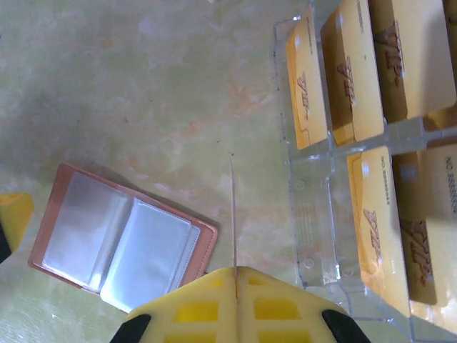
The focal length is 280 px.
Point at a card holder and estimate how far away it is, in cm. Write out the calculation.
Location: (110, 241)
Opposite edges: (97, 294), (143, 194)
Size in the image = sqrt((143 - 97)^2 + (294 - 194)^2) = 110 px
Real size: about 10.2 cm
Distance from the camera = focal length * real size / size in the image = 280 * 10.2 / 110 = 26.0 cm
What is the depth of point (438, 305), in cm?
13.2
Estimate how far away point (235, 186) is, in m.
0.234
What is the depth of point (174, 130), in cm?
24.8
